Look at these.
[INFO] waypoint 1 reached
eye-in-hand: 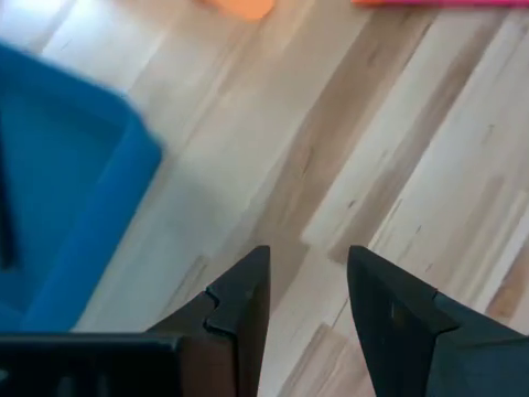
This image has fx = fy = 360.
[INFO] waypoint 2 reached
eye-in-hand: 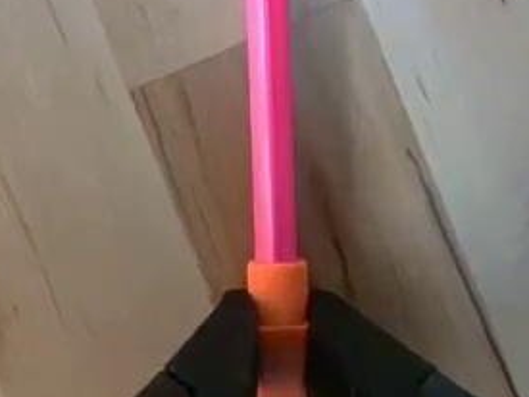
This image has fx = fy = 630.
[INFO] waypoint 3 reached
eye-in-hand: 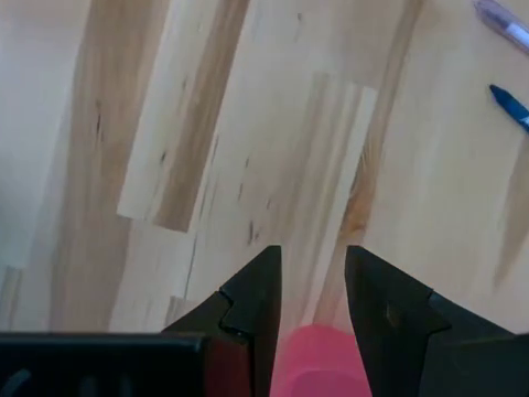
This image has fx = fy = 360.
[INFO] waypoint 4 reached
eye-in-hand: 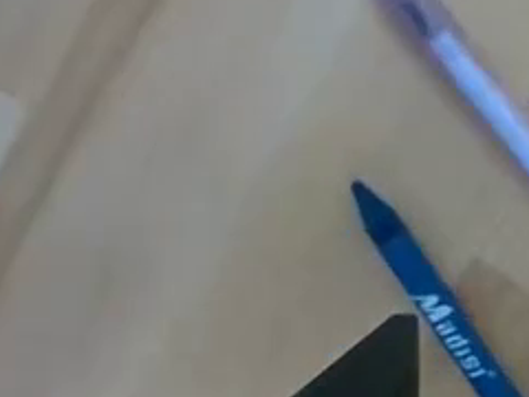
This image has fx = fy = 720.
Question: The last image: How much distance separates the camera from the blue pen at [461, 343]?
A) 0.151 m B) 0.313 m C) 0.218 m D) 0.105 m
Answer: A

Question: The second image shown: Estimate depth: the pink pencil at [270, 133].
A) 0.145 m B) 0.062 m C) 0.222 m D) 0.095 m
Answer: D

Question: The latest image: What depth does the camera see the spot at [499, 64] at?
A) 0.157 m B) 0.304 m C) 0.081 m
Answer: A

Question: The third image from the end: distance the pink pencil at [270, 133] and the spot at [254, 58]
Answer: 0.012 m

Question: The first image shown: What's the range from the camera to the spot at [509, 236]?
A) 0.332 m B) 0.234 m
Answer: B

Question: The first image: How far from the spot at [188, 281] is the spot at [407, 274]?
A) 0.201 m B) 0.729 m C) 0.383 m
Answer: A

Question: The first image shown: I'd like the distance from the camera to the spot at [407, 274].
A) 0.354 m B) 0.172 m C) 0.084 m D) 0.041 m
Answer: C

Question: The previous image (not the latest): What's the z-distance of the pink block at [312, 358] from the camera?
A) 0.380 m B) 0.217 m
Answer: B

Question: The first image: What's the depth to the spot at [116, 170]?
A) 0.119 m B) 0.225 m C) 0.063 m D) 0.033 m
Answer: B

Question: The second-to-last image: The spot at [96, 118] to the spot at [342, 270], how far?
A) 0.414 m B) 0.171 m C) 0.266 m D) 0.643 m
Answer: B

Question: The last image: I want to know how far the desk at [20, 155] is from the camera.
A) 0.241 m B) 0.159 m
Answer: B

